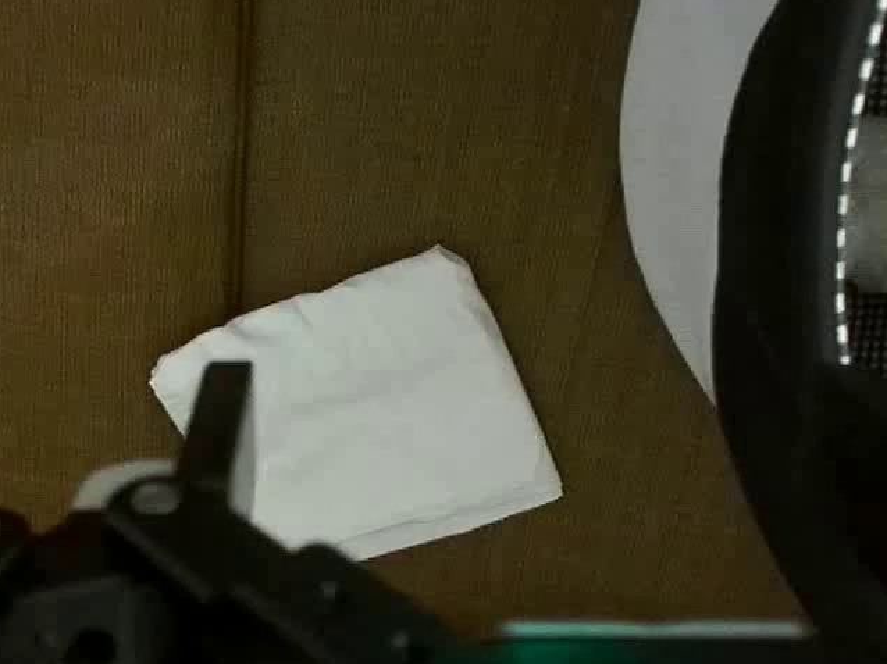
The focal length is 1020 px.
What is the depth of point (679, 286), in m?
0.627
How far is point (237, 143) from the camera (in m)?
0.706
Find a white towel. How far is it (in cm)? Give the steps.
Pixel: (401, 446)
Opposite edges: (306, 294), (396, 548)
Size in pixels = √((396 − 306)² + (548 − 294)²) = 269 px
Physical size ≈ 19.5 cm
Distance = focal length × physical size ÷ size in pixels = 1020 × 19.5 ÷ 269 = 73.9 cm
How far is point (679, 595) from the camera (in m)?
0.708
